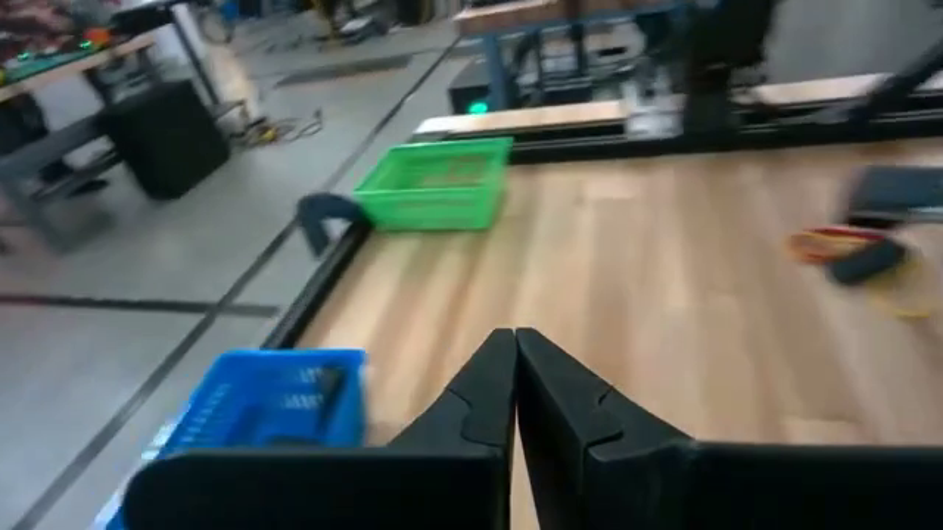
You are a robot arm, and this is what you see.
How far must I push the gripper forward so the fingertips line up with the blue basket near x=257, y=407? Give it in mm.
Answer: approximately 194mm
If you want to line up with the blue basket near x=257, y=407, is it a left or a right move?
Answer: left
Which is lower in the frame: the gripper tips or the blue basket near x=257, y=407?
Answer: the blue basket near x=257, y=407
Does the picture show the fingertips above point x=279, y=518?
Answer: yes
